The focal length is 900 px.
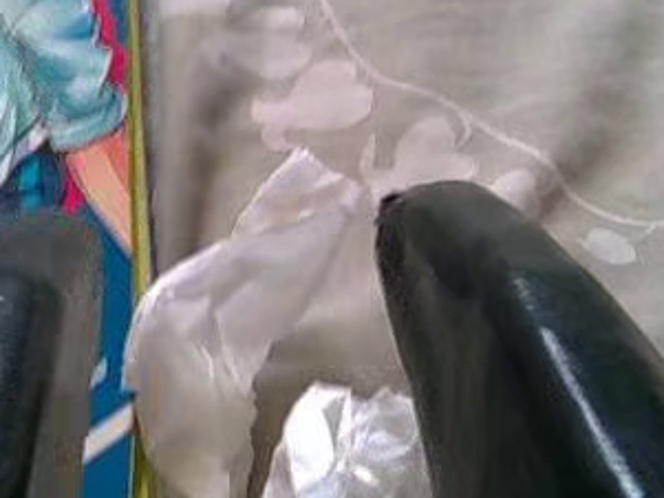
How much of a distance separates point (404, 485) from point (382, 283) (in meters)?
0.028

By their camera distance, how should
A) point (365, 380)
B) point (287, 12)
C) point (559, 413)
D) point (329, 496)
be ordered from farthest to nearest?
point (287, 12) > point (365, 380) > point (329, 496) > point (559, 413)

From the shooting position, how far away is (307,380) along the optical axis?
0.139 m

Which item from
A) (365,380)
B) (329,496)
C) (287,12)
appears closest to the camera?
(329,496)

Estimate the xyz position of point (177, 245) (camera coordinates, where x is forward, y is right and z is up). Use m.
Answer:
(0.150, -0.027, 0.001)

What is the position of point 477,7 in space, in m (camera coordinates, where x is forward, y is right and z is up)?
(0.181, 0.028, 0.048)

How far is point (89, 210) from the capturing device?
0.146 meters

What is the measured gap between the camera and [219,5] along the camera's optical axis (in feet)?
0.592

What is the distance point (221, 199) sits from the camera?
0.518 feet

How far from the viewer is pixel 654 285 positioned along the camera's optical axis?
151 mm

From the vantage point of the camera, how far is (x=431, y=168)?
163 millimetres

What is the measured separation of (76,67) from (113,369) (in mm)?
63

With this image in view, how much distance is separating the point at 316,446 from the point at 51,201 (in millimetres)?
65

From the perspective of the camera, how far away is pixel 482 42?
17.7cm

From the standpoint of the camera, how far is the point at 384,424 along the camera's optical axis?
0.122 metres

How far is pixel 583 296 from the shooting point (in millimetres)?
73

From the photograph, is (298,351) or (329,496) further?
(298,351)

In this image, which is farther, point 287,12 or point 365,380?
point 287,12

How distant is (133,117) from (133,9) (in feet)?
0.088

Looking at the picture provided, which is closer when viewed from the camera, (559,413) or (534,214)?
(559,413)

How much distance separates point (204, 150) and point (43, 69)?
35 millimetres

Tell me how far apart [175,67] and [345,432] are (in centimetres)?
8.5

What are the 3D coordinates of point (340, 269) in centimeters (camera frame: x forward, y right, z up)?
(15.0, 0.1, -0.4)
